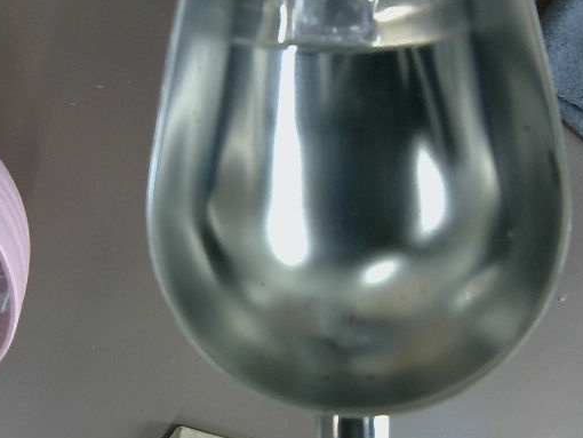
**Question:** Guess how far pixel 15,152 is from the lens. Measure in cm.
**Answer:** 33.2 centimetres.

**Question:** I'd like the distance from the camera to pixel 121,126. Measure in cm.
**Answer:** 32.4 centimetres.

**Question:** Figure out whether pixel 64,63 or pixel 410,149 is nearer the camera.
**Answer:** Pixel 410,149.

